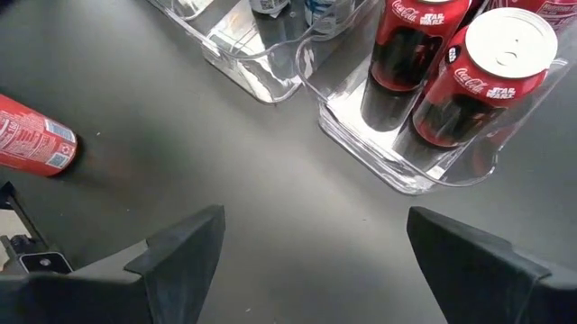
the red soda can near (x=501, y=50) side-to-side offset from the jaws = right by 130 mm
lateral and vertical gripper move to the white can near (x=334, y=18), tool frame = right by 39 mm, up by 94 mm
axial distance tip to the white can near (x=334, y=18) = 269 mm
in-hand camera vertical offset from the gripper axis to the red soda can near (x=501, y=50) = up by 59 mm
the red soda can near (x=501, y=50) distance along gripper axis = 111 mm
